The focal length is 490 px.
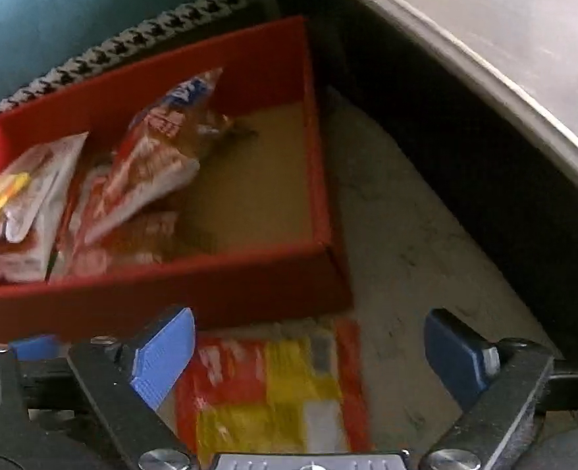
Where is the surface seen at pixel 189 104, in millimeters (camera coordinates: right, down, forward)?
(-64, -82, 302)

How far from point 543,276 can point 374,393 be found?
0.10 m

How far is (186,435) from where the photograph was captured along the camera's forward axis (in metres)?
0.24

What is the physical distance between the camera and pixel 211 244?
1.002 ft

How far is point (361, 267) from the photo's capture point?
0.27 m

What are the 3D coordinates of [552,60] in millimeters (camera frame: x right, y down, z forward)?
(84, -55, 133)

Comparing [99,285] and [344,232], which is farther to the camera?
[344,232]

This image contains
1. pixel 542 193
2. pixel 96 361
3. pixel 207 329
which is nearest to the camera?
pixel 96 361

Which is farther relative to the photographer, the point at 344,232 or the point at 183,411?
the point at 344,232

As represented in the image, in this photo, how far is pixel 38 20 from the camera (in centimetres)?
33.2

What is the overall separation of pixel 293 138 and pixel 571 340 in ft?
0.72

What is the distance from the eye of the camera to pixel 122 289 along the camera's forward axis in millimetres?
231

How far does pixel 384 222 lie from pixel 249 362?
11.2 centimetres

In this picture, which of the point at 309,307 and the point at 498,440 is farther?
the point at 309,307

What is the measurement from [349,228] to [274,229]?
4.5 centimetres

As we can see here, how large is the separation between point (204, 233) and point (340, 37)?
5.97 inches

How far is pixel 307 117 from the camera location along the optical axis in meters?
0.25

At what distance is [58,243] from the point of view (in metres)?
0.33

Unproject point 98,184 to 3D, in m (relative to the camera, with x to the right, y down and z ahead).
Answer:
(-0.135, -0.034, 0.329)

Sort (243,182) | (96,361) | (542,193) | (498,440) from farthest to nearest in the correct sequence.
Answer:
(243,182)
(542,193)
(96,361)
(498,440)

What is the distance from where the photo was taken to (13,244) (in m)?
0.31

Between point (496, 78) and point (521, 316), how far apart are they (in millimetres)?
146

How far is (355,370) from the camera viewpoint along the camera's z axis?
240 millimetres
